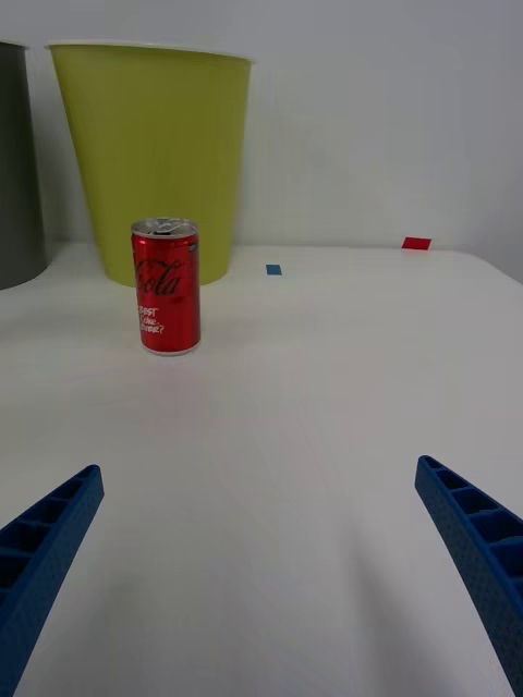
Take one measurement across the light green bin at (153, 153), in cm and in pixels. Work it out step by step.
True span ≈ 23.0 cm
Edges: (130, 285), (150, 48)
Span in pixels = sqrt((150 - 130)^2 + (285 - 48)^2) = 238 px
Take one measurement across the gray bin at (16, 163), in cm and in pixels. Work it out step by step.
True span ≈ 23.3 cm
Edges: (23, 47), (23, 282)
Span in pixels = 282 - 47 = 235 px
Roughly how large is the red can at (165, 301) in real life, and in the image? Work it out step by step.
True span ≈ 10.9 cm
Edges: (164, 219), (167, 353)
Span in pixels = sqrt((167 - 164)^2 + (353 - 219)^2) = 134 px
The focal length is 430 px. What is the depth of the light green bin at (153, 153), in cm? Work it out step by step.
Depth = focal length * true span / span in pixels = 430 * 23.0 / 238 = 41.6 cm
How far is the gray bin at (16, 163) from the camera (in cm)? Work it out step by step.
Depth = focal length * true span / span in pixels = 430 * 23.3 / 235 = 42.6 cm
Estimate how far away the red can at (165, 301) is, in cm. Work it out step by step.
Depth = focal length * true span / span in pixels = 430 * 10.9 / 134 = 35.0 cm
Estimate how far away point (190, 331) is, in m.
0.360
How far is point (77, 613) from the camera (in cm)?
18.4
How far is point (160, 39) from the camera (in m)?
0.499
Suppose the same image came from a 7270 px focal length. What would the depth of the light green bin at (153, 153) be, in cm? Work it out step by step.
Depth = focal length * true span / span in pixels = 7270 * 23.0 / 238 = 702.6 cm
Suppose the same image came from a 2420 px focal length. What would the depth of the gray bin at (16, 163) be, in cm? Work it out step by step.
Depth = focal length * true span / span in pixels = 2420 * 23.3 / 235 = 239.9 cm
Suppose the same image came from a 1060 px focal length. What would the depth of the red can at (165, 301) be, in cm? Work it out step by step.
Depth = focal length * true span / span in pixels = 1060 * 10.9 / 134 = 86.2 cm
